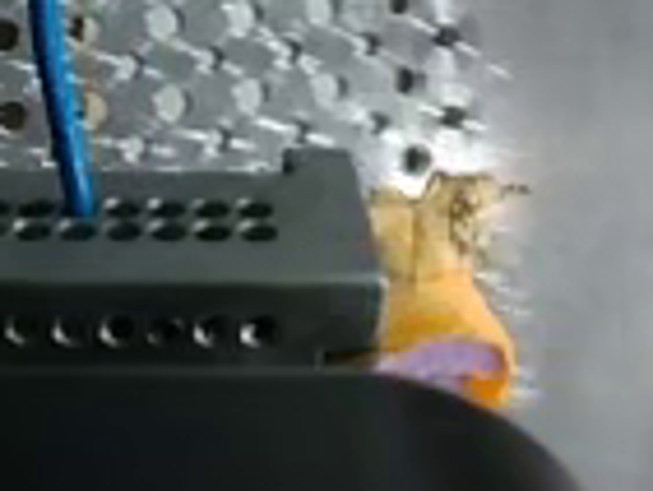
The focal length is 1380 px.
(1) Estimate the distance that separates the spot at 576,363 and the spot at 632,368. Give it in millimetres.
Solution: 15 millimetres
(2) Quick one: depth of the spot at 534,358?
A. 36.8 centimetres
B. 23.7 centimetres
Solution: A
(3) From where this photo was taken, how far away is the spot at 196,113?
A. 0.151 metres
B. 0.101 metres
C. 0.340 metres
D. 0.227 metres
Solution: C
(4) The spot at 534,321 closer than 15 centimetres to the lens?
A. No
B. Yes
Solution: A
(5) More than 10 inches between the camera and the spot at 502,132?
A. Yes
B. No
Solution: A
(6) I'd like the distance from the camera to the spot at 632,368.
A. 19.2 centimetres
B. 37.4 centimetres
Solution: B
